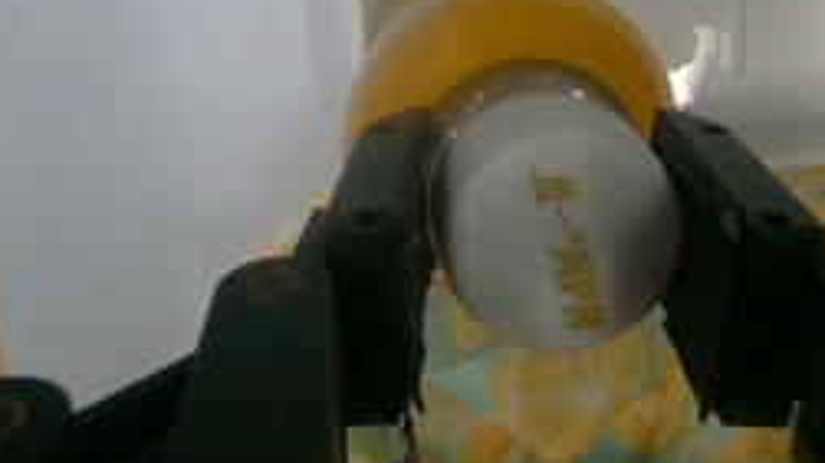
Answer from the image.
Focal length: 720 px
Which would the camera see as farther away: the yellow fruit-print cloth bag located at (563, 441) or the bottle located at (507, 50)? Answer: My answer is the yellow fruit-print cloth bag.
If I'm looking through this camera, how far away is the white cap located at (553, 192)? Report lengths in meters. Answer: 0.086 meters from the camera.
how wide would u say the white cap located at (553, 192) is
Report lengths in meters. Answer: Roughly 0.029 meters.
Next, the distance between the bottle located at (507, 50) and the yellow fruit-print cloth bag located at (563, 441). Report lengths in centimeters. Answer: 11.6 centimeters or so.
